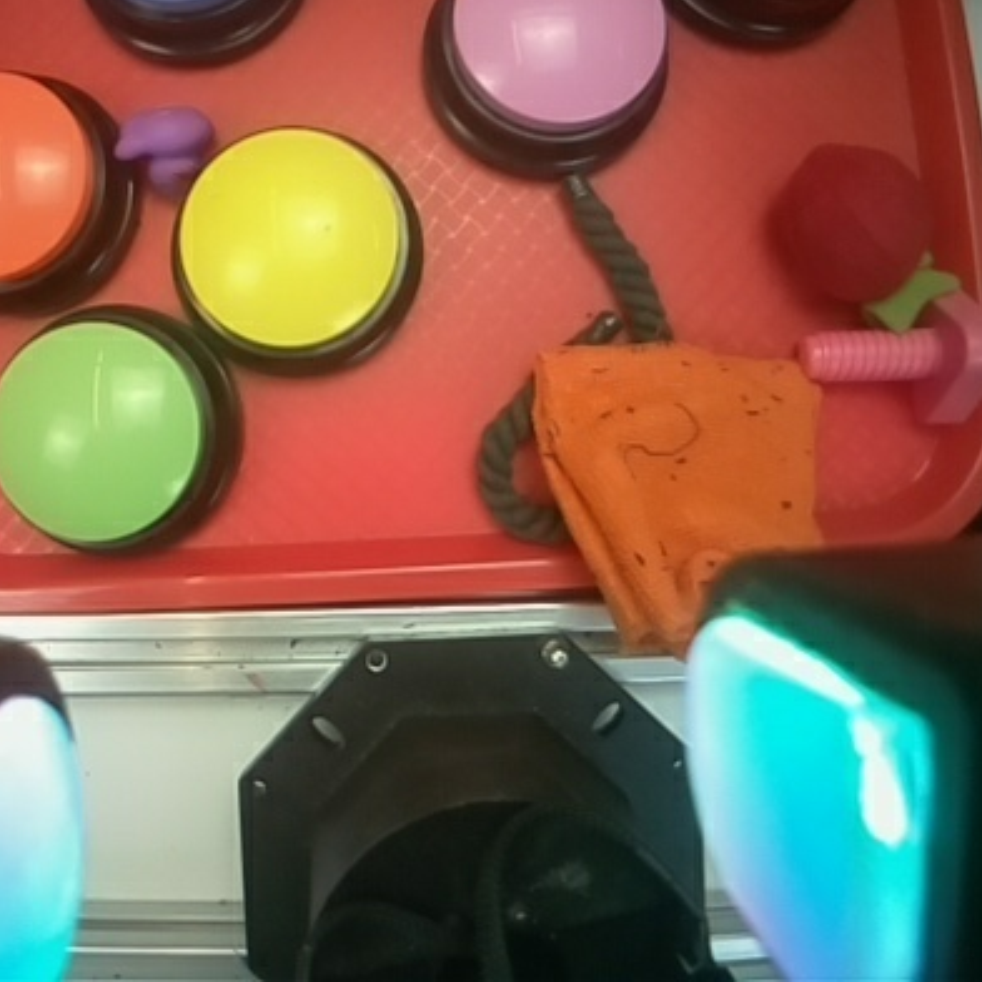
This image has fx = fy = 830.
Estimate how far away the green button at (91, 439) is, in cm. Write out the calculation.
True span ≈ 7.1 cm
Edge pixels: (45, 532), (144, 334)
Span in the image = sqrt((144 - 45)^2 + (532 - 334)^2) = 221 px
Distance from the camera = focal length * true span / span in the image = 830 * 7.1 / 221 = 26.7 cm
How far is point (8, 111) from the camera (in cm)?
26.2
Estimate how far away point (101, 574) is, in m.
0.284
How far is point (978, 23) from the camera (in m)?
0.319
